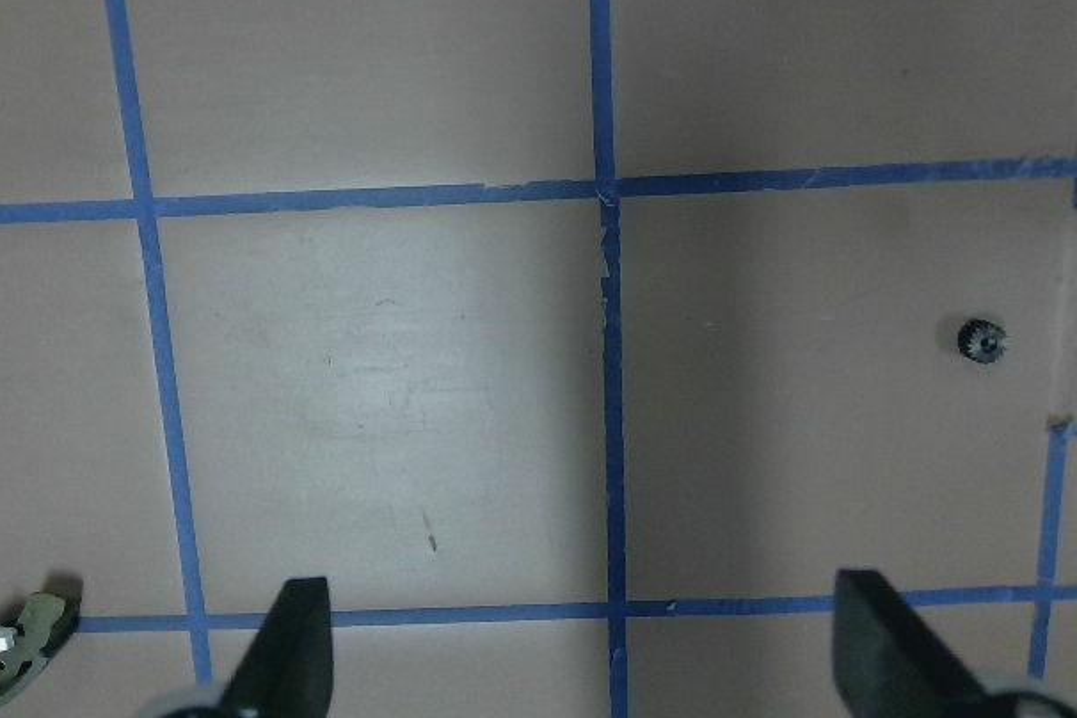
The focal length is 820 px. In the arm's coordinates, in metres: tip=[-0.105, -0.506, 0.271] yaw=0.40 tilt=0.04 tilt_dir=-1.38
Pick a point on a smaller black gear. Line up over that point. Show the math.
Smaller black gear: at (983, 340)
Spot straight below the gripper: (544, 321)
Error right in the image ≈ 0.229 m
Error up in the image ≈ -0.013 m
Image right, in the arm's axes = (cos(yaw), sin(yaw)) = (cos(0.40), sin(0.40)) = (0.921, 0.389)
Image up, in the arm's axes = (-sin(yaw), cos(yaw)) = (-0.389, 0.921)
Move = error right × image right + error up × image up = 0.229 × (0.921, 0.389) + (-0.013) × (-0.389, 0.921) = (0.216, 0.077) m
New position = tip + move = (-0.105, -0.506) + (0.216, 0.077) = (0.111, -0.429) m
Distance to move = √(0.216² + 0.077²) = 0.229 m
Lined up before moving (within 0.02 m)? 0.229 ≥ 0.02, so no
